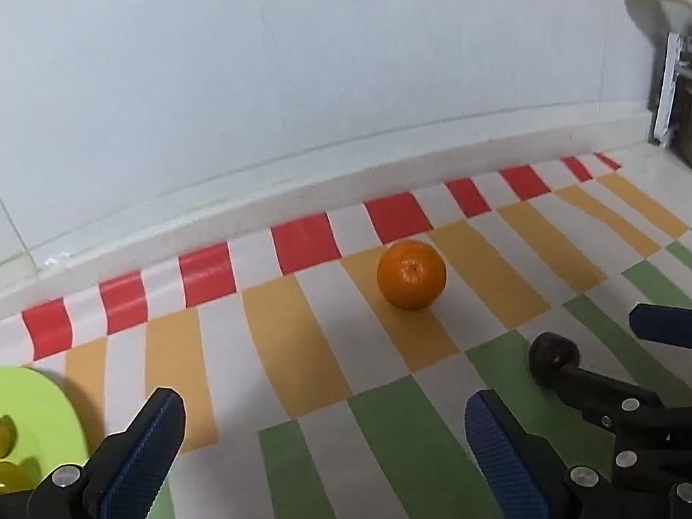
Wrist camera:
distance the orange seen at x=412, y=272 and the lime green plate seen at x=22, y=395
I need it in centimetres. Round it. Tell me briefly.

The distance is about 25 cm.

How much jaw opening does the orange seen at x=412, y=272 require? I need it in centimetres. Round it. Tell me briefly.

Best guess: 4 cm.

Tell me how far into the scene the orange seen at x=412, y=272 sits, measured from the camera. I need it in centimetres. Round it. Tell me briefly.

Estimated at 23 cm.

